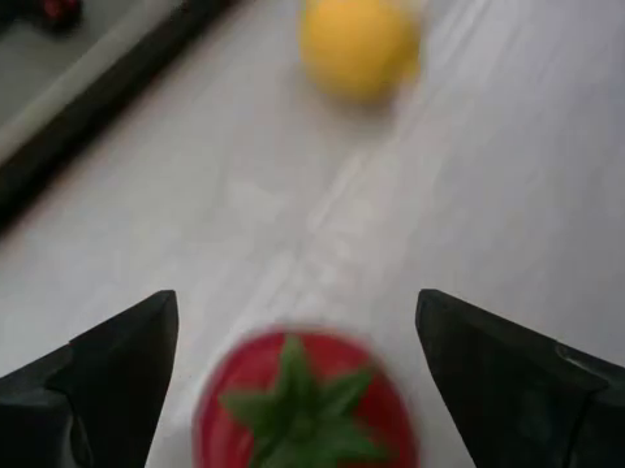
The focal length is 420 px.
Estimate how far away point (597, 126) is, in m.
0.215
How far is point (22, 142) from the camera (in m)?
0.204
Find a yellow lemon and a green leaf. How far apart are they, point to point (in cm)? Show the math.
Yellow lemon: at (360, 33), depth ≈ 19.6 cm
Green leaf: at (345, 389), depth ≈ 10.7 cm
Offset in the image plane ≈ 13.7 cm
Depth offset = 19.6 - 10.7 = 8.9 cm
Total distance = √(offset in the image plane² + depth offset²) = √(13.7² + 8.9²) = 16.3 cm
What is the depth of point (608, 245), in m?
0.190
